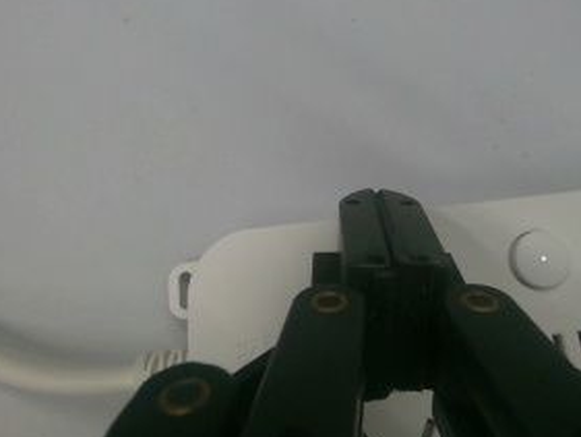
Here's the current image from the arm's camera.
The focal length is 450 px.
Query: How far should the jaws open to grab the round white switch button at 538,253 (mm)?
Result: 15 millimetres.
Query: What's the depth of the round white switch button at 538,253 in this frame (mm)?
Result: 119 millimetres.
